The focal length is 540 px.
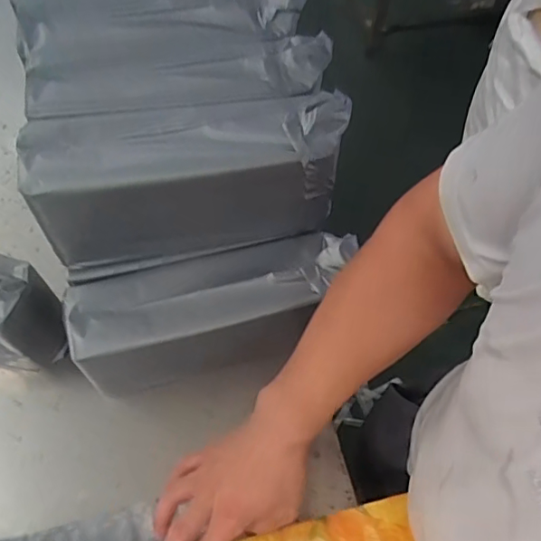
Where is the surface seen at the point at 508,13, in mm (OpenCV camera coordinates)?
(732, -791, 1668)

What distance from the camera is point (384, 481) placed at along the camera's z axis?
2.269ft

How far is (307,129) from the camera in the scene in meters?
0.527

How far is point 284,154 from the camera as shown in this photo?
0.524 m

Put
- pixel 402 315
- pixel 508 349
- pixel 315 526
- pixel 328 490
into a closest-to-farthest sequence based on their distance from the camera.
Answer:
1. pixel 508 349
2. pixel 402 315
3. pixel 315 526
4. pixel 328 490

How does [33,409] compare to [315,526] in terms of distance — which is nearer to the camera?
[315,526]

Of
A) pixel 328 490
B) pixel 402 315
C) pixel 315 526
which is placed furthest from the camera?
pixel 328 490

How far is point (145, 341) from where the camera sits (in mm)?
570

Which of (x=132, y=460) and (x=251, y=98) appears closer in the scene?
(x=251, y=98)

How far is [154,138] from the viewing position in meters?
0.525

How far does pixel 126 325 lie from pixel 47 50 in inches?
12.07

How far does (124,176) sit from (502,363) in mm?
365

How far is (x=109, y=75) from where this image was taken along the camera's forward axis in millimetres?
571

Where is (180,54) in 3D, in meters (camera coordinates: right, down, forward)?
(-0.096, -0.230, 0.578)

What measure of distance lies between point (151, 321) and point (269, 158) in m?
0.213

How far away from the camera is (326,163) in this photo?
1.768 feet

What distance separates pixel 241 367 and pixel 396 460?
0.715 feet

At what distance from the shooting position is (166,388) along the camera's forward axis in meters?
0.682

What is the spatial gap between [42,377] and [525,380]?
0.599m

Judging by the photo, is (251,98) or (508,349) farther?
(251,98)

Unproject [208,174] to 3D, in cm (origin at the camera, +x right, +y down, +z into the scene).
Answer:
(-5.9, -9.1, 51.3)

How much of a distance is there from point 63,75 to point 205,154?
0.184 meters

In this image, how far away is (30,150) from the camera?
507 millimetres
